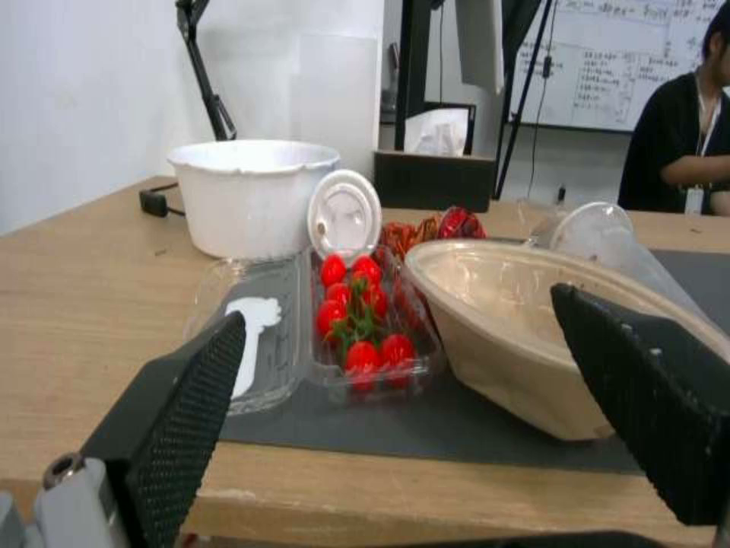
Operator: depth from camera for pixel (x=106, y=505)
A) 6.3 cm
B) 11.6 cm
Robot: A
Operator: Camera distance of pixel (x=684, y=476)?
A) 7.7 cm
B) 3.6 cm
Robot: A
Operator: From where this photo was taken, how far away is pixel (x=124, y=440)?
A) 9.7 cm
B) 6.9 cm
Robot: B
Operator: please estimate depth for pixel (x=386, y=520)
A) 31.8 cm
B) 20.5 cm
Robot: B
